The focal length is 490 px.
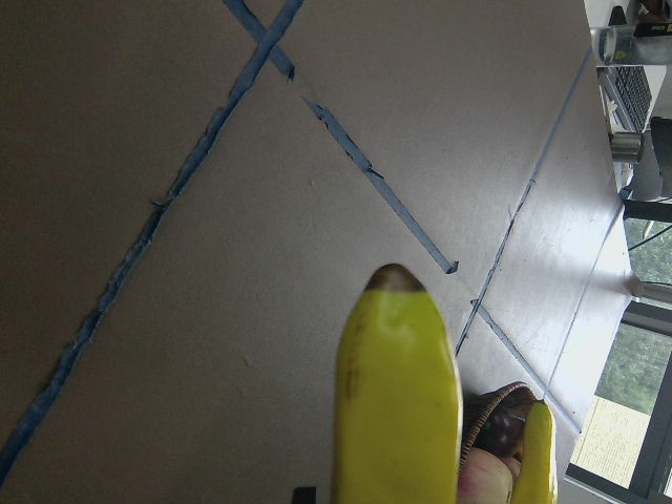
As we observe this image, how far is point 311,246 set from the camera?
0.342m

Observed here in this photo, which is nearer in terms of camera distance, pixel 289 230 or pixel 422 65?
pixel 289 230

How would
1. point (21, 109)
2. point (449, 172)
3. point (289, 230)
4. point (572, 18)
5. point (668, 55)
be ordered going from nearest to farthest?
point (21, 109) < point (289, 230) < point (449, 172) < point (572, 18) < point (668, 55)

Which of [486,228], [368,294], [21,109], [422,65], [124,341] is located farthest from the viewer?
[486,228]

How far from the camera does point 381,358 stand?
110mm

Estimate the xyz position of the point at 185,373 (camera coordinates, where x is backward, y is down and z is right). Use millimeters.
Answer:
(-286, 69, -88)

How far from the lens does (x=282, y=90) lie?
0.294m

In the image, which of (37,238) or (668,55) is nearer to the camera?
(37,238)

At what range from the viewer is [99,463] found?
0.257m

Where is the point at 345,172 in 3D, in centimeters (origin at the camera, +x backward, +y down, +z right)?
(-35.1, -5.9, 0.7)

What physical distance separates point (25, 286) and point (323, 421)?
0.828 ft

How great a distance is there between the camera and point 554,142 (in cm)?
63.7

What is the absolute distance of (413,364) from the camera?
0.365 ft

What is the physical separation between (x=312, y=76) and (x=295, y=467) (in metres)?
0.289

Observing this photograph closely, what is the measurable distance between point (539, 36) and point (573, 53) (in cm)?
11.7

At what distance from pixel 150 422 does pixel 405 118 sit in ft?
0.931

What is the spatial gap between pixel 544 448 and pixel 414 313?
54.4 centimetres

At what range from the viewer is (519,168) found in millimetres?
571

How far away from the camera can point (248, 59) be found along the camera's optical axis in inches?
10.70

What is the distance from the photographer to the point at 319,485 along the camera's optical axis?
411mm

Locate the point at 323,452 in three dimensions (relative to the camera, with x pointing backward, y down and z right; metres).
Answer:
(-0.404, 0.163, -0.010)

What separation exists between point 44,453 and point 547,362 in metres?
0.775

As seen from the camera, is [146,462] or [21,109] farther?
[146,462]
